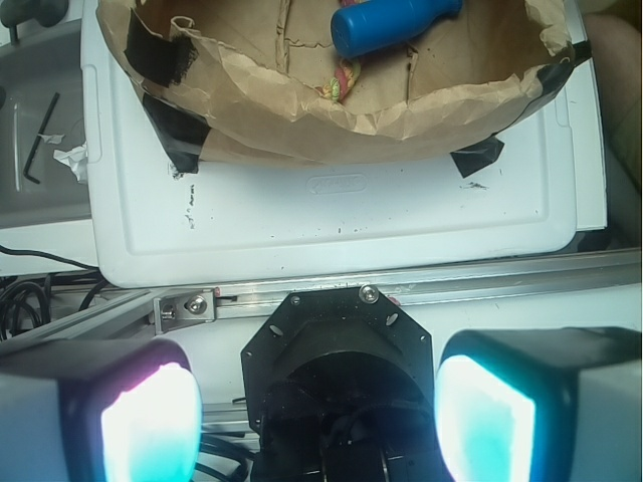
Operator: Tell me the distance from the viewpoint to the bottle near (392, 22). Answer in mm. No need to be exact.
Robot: About 227 mm
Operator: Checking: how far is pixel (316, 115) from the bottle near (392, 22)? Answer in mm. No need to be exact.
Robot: About 139 mm
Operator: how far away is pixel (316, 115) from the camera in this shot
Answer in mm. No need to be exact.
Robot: About 149 mm
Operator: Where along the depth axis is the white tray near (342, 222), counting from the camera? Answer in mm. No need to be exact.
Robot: About 285 mm
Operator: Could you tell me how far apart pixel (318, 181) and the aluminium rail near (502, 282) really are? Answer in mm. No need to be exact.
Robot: About 182 mm
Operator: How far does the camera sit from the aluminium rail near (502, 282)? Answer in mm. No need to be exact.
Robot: About 281 mm
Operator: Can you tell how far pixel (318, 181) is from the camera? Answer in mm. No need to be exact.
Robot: About 283 mm
